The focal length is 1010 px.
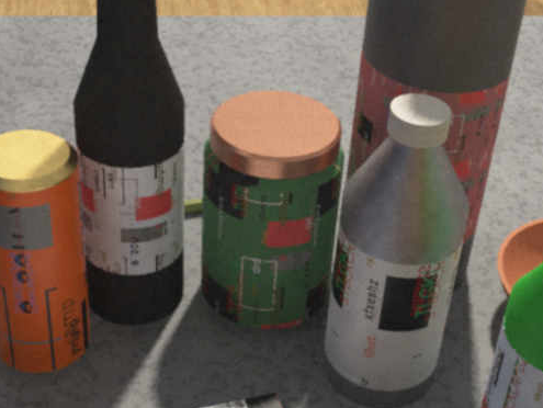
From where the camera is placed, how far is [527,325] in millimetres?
462

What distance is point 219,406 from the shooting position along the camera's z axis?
1.787 ft

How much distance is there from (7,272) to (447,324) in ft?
0.881

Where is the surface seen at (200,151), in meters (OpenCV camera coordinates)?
(-0.054, -0.040, 0.767)

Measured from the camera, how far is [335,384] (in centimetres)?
57.6

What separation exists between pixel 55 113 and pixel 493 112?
374 mm

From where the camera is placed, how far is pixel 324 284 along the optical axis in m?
0.613

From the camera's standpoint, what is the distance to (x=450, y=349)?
0.609 m

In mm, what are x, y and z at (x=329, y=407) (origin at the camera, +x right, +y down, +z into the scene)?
(33, 115, 567)

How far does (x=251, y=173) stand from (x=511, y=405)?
18.2 cm

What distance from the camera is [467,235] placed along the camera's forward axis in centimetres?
62.7

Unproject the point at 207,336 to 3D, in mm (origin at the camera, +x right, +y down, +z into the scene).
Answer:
(-38, 79, 608)

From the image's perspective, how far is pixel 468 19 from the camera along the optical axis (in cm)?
52.3

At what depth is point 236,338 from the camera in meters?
0.608

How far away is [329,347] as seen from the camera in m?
0.571

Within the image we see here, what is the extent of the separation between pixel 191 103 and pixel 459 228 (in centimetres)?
36.8
